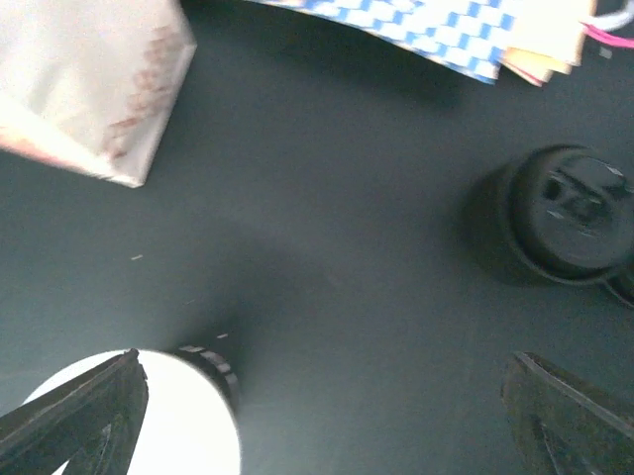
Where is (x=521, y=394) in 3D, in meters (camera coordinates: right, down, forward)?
(0.046, 0.035, 0.085)

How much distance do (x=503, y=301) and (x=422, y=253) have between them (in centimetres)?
6.7

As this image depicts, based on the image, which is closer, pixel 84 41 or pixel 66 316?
pixel 84 41

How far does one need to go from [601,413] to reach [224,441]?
12.8cm

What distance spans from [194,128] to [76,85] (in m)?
0.107

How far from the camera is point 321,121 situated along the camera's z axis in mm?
282

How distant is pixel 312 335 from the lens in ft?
0.862

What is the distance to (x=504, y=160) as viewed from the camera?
0.947 ft

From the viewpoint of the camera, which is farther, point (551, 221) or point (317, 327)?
point (317, 327)

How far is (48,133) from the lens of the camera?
0.564 feet

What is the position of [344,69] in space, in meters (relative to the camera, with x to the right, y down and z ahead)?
(0.023, -0.127, 0.289)

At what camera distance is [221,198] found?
0.887ft

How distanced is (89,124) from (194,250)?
104 mm

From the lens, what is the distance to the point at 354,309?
0.876 ft

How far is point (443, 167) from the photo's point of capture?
0.933ft

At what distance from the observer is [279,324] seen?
26.2 cm

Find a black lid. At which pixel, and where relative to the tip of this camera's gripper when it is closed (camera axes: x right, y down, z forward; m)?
(570, 213), offset (0.144, -0.048, 0.124)

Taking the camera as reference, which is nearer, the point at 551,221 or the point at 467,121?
the point at 551,221
